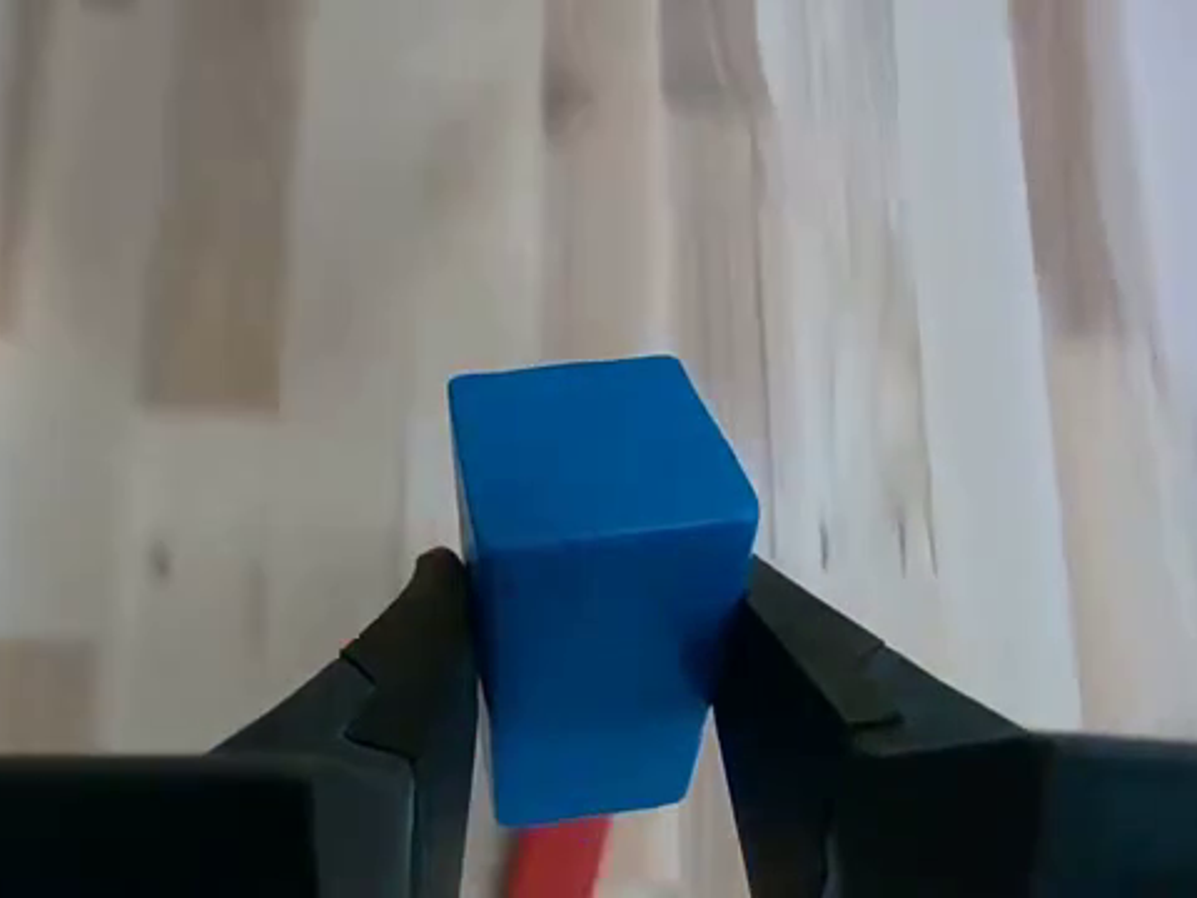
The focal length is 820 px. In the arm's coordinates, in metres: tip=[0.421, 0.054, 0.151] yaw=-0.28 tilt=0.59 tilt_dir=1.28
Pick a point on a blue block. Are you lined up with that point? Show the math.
Blue block: pixel (602, 562)
Where the gripper would land: (565, 590)
Gap right in the image ~ 0.001 m
Gap up in the image ~ 0.001 m
Image right, in the arm's axes = (cos(yaw), sin(yaw)) = (cos(-0.28), sin(-0.28)) = (0.961, -0.276)
Image up, in the arm's axes = (-sin(yaw), cos(yaw)) = (0.276, 0.961)
Move = gap right * image right + gap up * image up = 0.001 * (0.961, -0.276) + 0.001 * (0.276, 0.961) = (0.001, 0.001) m
Goal = tip + move = (0.421, 0.054) + (0.001, 0.001) = (0.422, 0.055) m
Length of the move = sqrt(0.001**2 + 0.001**2) = 0.001 m
Lined up (within 0.02 m)? 0.001 < 0.02, so yes
